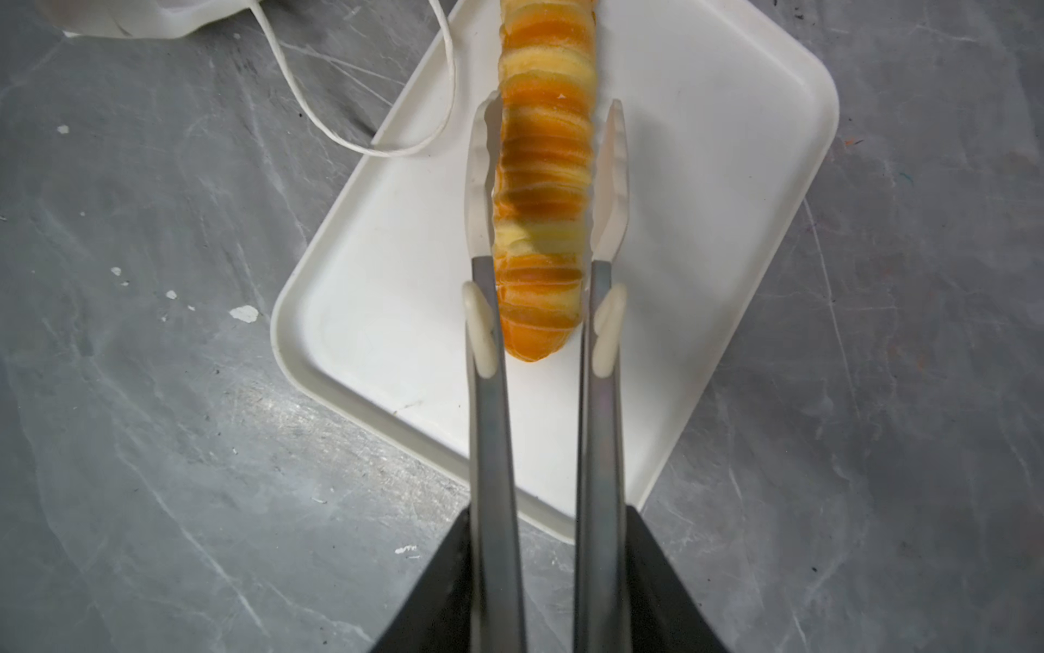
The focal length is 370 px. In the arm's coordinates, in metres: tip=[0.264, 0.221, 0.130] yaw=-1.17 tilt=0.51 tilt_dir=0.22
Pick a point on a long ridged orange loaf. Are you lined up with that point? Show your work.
Long ridged orange loaf: pixel (548, 78)
Spot straight below the gripper: (520, 415)
Error right in the picture ≈ 0.011 m
Error up in the picture ≈ 0.159 m
Picture right, in the arm's axes = (cos(yaw), sin(yaw)) = (cos(-1.17), sin(-1.17)) = (0.390, -0.921)
Picture up, in the arm's axes = (-sin(yaw), cos(yaw)) = (0.921, 0.390)
Move = error right * picture right + error up * picture up = 0.011 * (0.390, -0.921) + 0.159 * (0.921, 0.390) = (0.151, 0.052) m
New position = tip + move = (0.264, 0.221) + (0.151, 0.052) = (0.415, 0.273) m
Length of the move = sqrt(0.151^2 + 0.052^2) = 0.160 m
Lined up (within 0.02 m)? 0.160 >= 0.02, so no
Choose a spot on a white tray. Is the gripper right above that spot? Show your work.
White tray: pixel (723, 89)
Spot straight below the gripper: (520, 415)
Error right in the picture ≈ 0.124 m
Error up in the picture ≈ 0.185 m
Picture right, in the arm's axes = (cos(yaw), sin(yaw)) = (cos(-1.17), sin(-1.17)) = (0.390, -0.921)
Picture up, in the arm's axes = (-sin(yaw), cos(yaw)) = (0.921, 0.390)
Move = error right * picture right + error up * picture up = 0.124 * (0.390, -0.921) + 0.185 * (0.921, 0.390) = (0.219, -0.042) m
New position = tip + move = (0.264, 0.221) + (0.219, -0.042) = (0.483, 0.179) m
Length of the move = sqrt(0.219^2 + (-0.042)^2) = 0.223 m
Lined up (within 0.02 m)? 0.223 >= 0.02, so no
